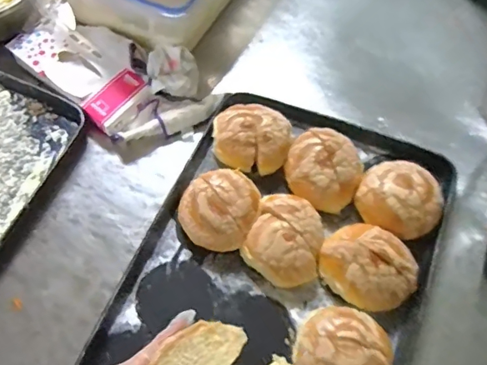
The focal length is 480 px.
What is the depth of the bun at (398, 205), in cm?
73.0
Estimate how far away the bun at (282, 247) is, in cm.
70.9
